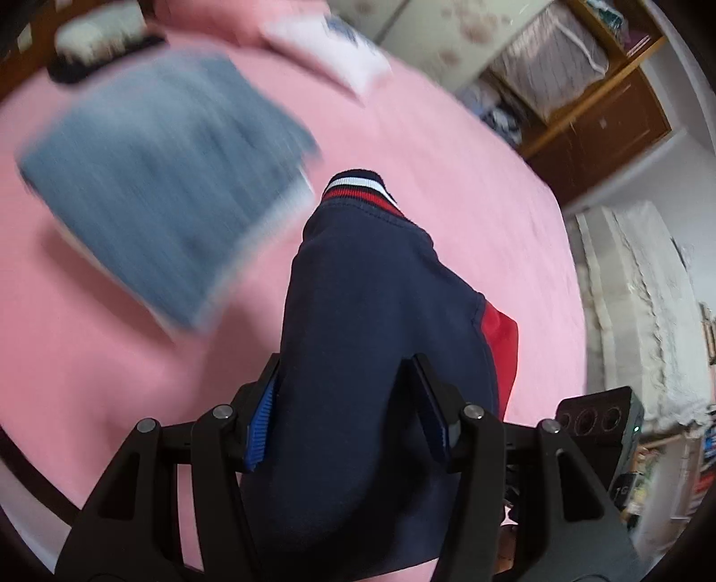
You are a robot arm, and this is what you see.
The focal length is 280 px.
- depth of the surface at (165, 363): 255 millimetres.
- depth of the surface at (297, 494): 80 millimetres.
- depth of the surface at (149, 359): 246 millimetres.
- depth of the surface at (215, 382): 276 millimetres.
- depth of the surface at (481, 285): 543 millimetres.
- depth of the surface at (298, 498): 79 millimetres.
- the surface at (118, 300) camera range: 244 millimetres.
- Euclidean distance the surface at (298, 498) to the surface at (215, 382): 243 millimetres.
